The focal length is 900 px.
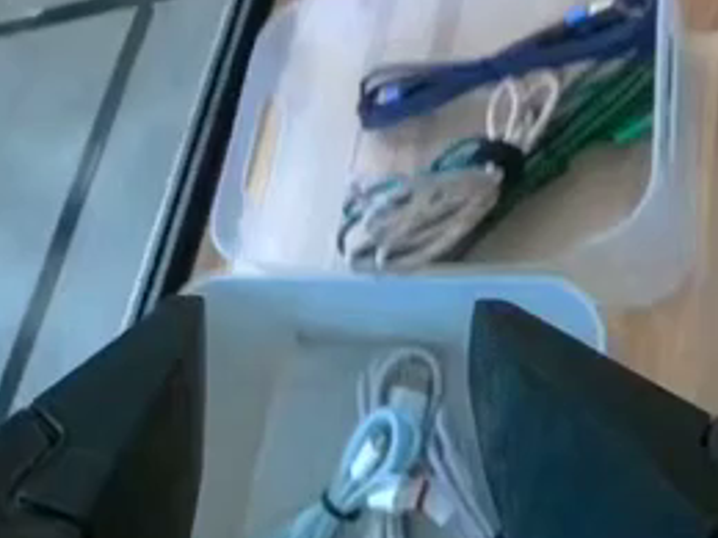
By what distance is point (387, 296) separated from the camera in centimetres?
35.8

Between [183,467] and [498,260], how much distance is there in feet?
1.093

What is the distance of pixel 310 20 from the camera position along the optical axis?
17.53 inches

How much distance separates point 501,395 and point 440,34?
42.1cm

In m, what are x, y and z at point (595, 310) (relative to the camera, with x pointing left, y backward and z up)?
(-0.074, -0.298, -0.013)

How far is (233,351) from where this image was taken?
0.421 meters

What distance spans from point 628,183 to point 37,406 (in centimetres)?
35.8

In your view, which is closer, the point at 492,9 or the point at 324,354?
the point at 324,354

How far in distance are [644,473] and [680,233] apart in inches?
11.89

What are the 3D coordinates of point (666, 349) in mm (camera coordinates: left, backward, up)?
(-118, -365, -30)

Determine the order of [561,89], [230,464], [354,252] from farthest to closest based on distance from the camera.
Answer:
[230,464] → [561,89] → [354,252]

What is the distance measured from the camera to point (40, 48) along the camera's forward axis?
8.837 feet

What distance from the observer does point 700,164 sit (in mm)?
387

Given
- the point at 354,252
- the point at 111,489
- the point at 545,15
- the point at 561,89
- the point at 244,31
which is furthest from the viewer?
the point at 244,31

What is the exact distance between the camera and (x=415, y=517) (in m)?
0.383

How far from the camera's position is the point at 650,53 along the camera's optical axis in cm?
37.9

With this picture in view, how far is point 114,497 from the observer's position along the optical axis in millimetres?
66

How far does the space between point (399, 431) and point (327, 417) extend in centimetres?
6.4

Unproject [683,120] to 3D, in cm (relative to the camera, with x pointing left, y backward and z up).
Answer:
(-13.6, -39.0, 6.4)

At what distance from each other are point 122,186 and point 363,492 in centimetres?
191.2

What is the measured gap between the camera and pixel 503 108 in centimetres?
40.0

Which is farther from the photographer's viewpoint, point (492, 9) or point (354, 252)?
point (492, 9)
